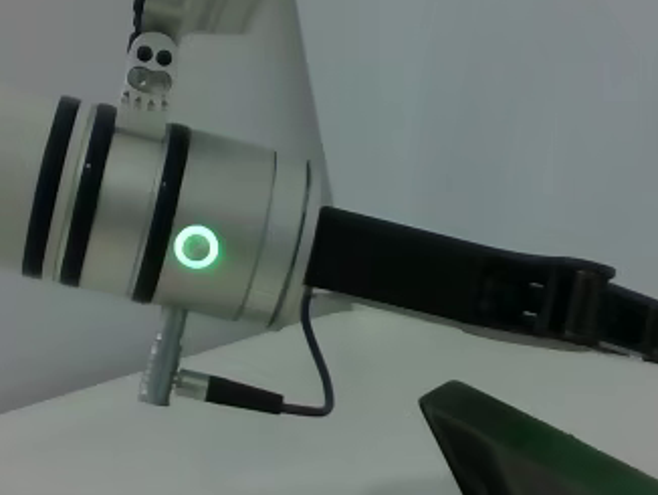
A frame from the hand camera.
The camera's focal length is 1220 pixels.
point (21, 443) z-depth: 706mm.
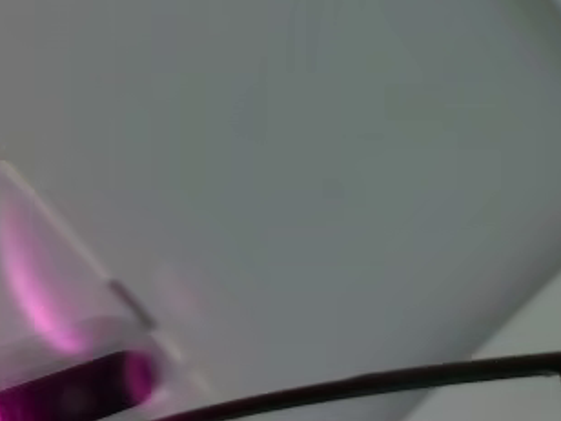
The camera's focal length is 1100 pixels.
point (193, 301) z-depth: 695mm.
